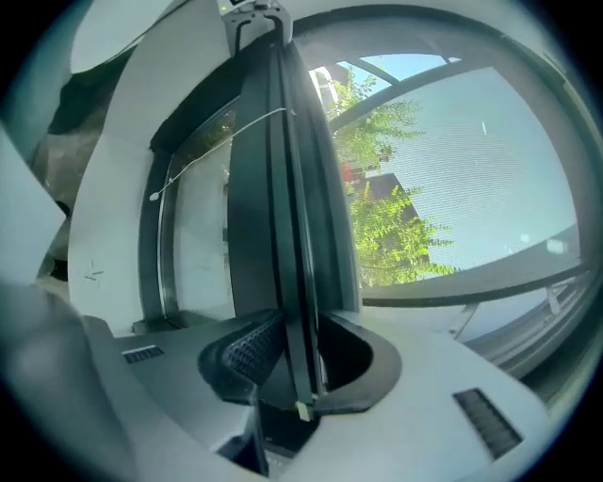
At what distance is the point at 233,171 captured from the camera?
0.474 feet

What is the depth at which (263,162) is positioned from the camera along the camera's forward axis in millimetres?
131

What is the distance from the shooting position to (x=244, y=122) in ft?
0.48

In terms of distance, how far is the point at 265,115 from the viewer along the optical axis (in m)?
0.14

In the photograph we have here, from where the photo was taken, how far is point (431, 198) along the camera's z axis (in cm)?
27.3

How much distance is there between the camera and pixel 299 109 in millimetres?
127
